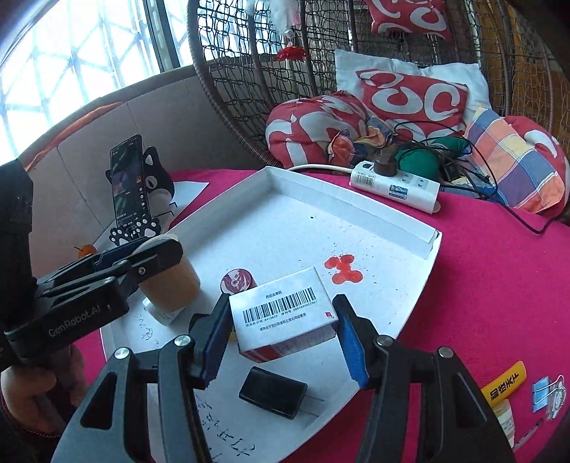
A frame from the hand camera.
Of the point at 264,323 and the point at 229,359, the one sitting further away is the point at 229,359.
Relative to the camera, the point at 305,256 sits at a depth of 23.2cm.
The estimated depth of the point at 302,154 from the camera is 35.5cm.
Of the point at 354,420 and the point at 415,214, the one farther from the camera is the point at 415,214.
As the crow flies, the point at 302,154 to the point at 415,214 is 21.0cm.
